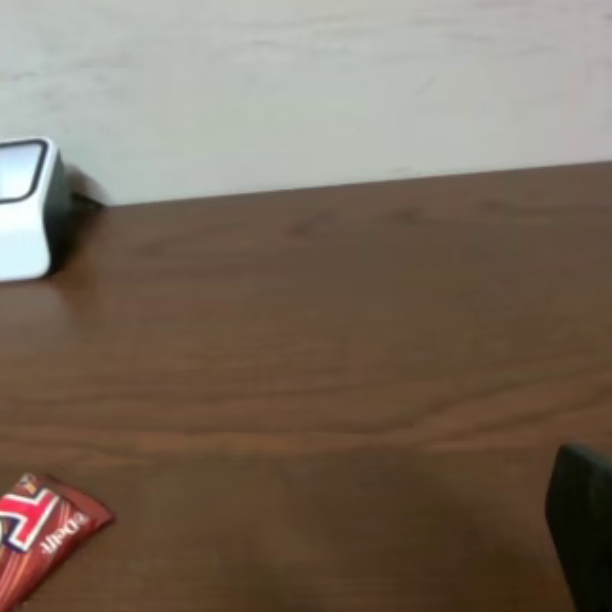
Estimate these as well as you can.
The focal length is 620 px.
> The white cube scanner, left of the hand or right of it? Reply in plain English.
The answer is left.
> If the hand keeps moving straight where it points, how far until the fingertips are level with the white cube scanner? Reply in plain English.
Approx. 37.8 cm.
